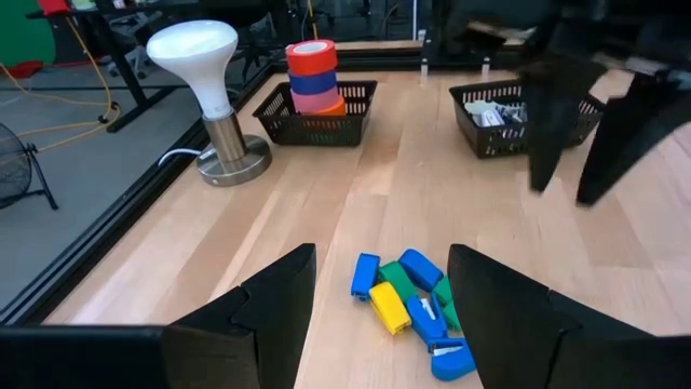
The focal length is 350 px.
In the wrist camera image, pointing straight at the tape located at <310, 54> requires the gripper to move up.
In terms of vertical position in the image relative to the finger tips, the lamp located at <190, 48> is further up.
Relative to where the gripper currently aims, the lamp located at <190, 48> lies 172 mm left and 78 mm up.
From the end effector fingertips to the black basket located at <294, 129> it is 394 mm.
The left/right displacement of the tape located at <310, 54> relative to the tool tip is 57 mm left.
